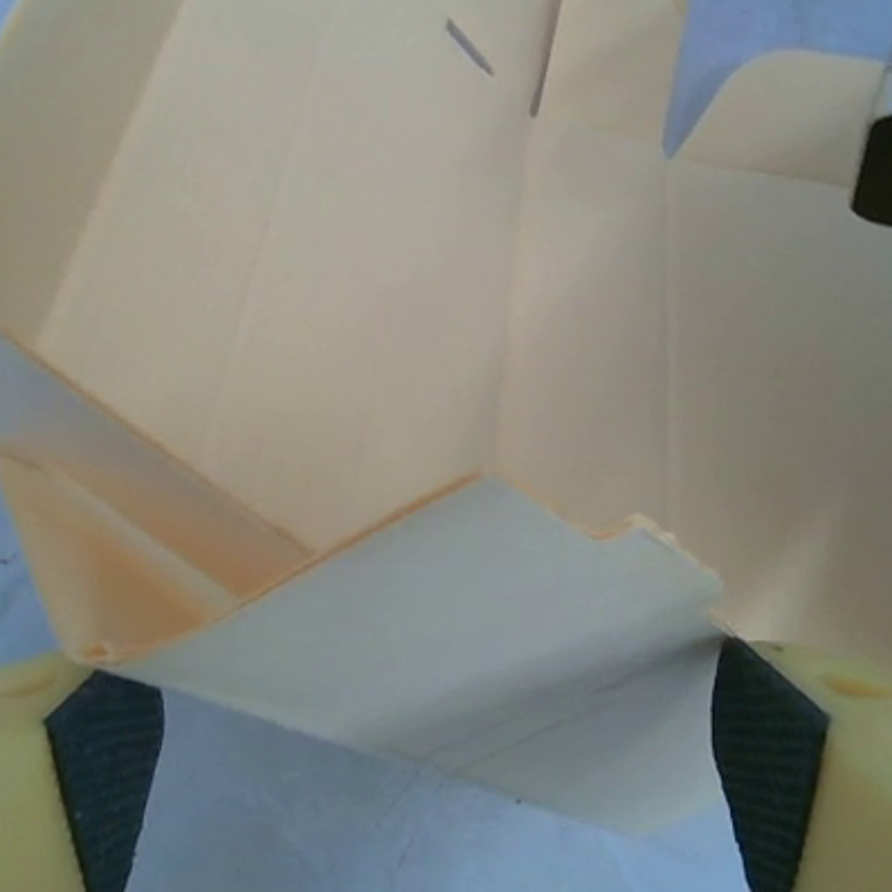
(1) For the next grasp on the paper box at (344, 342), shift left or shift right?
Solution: Left.
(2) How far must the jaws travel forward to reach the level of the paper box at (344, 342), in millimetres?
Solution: 78 mm.
